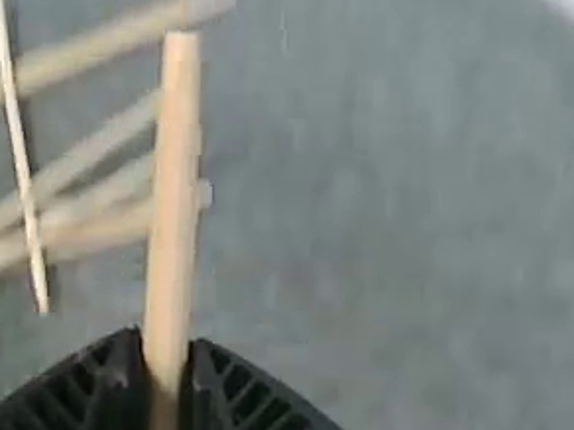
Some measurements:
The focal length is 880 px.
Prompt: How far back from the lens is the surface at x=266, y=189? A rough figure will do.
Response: It's roughly 44 cm from the lens.

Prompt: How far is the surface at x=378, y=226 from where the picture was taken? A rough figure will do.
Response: 44 cm or so.

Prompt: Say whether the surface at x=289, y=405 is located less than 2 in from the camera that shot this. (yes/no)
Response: no

